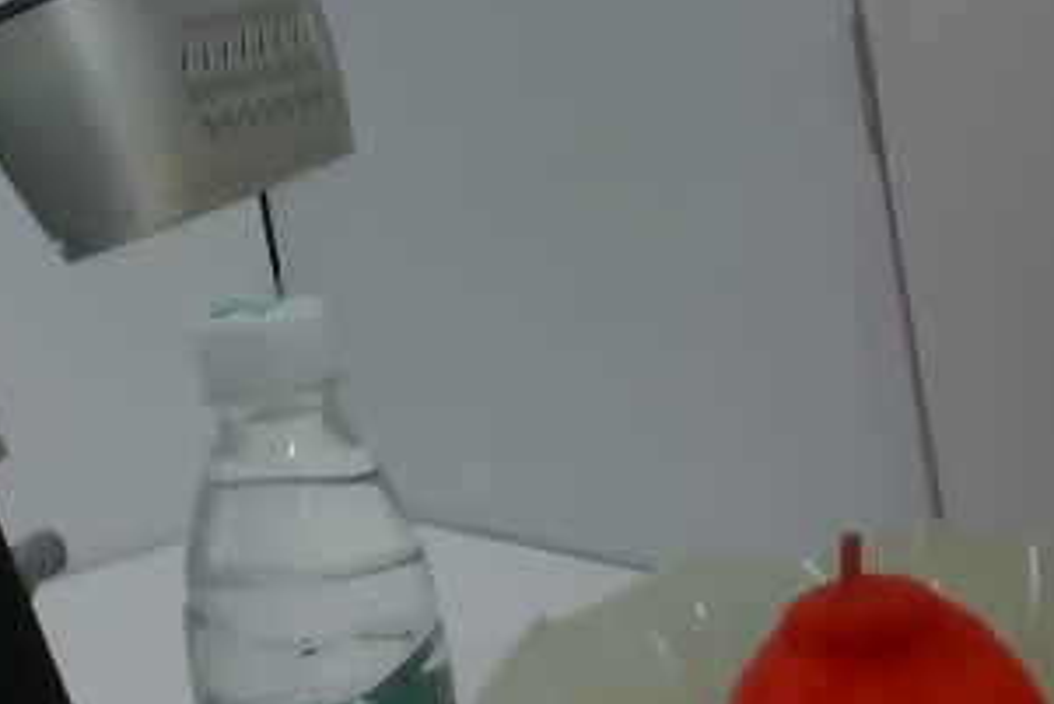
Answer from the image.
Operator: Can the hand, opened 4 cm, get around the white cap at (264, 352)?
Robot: Yep.
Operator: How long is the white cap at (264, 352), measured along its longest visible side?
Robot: The true length of the white cap at (264, 352), not its pixel size, is 3.0 cm.
